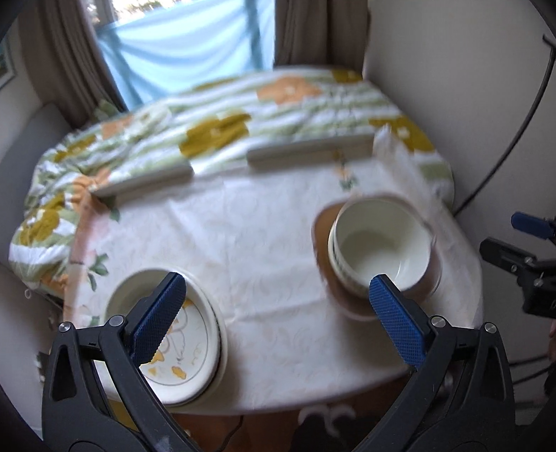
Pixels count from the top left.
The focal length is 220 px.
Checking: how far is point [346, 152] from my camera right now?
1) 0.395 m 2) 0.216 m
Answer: 1) 0.395 m
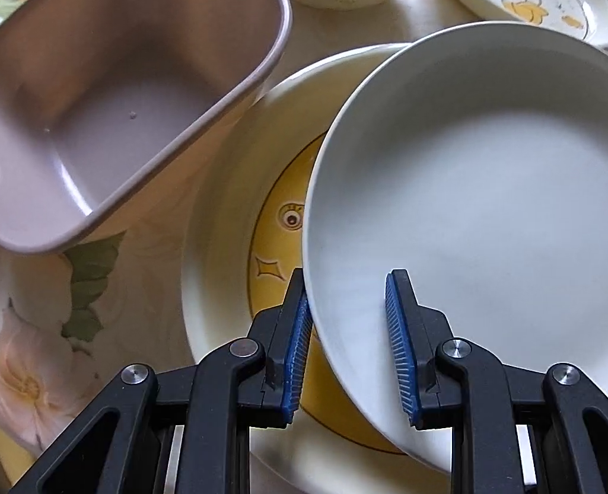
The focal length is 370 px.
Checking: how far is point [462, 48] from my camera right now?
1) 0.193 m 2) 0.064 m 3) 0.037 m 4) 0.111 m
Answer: 4) 0.111 m
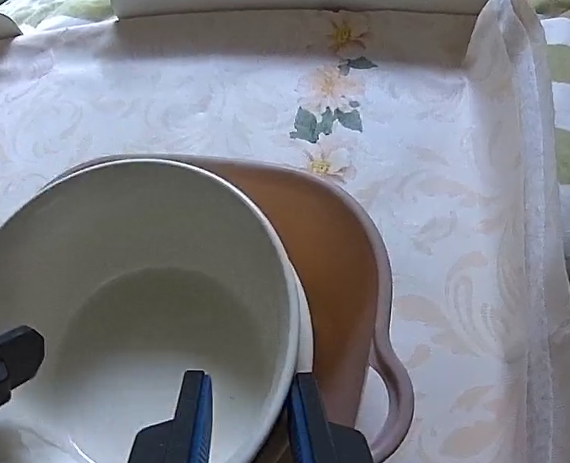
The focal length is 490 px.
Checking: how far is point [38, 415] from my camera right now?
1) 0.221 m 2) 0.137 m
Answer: 2) 0.137 m
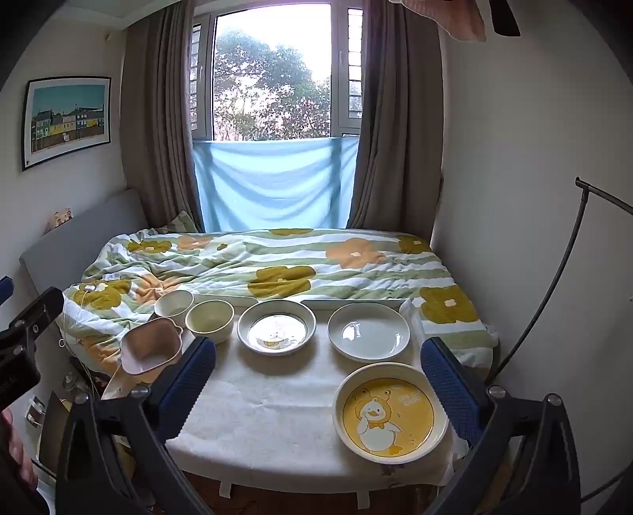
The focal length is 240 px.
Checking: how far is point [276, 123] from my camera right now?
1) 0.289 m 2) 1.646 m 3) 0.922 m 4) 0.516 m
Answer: 2) 1.646 m
